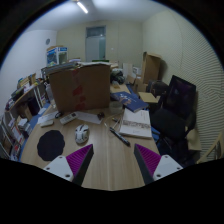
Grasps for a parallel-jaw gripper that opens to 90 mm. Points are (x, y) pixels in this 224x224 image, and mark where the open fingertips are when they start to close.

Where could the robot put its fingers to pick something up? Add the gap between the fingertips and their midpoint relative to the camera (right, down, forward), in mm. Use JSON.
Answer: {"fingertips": [[74, 134], [89, 134]], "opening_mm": 84, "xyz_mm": [-159, 119, 426]}

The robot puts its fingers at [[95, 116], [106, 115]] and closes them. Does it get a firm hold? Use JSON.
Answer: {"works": true}

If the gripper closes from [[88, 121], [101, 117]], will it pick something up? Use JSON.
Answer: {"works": false, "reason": "finger_hits_object"}

